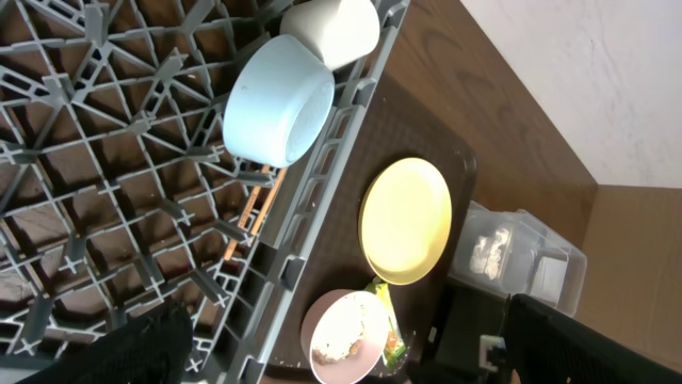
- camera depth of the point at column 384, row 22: 14.6 inches.
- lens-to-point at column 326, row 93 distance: 12.0 inches.
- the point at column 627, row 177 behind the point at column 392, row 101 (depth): 16.3 inches.
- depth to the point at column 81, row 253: 10.4 inches.
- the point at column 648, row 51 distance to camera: 20.7 inches.
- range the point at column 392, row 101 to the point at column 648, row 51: 16.2 inches.
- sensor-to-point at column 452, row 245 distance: 23.1 inches.
